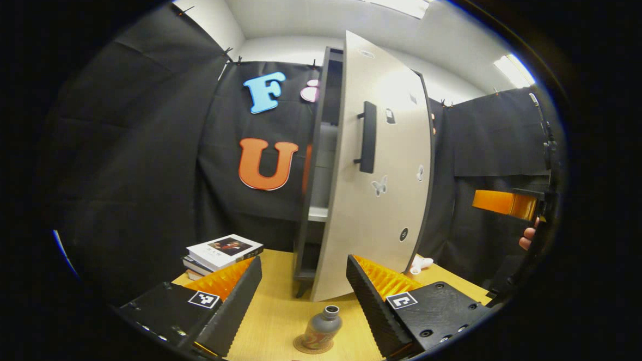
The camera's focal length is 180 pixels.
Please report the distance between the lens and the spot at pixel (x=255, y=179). about 808 mm
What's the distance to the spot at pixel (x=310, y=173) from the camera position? about 413 mm
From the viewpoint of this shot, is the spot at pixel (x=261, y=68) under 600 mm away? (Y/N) N
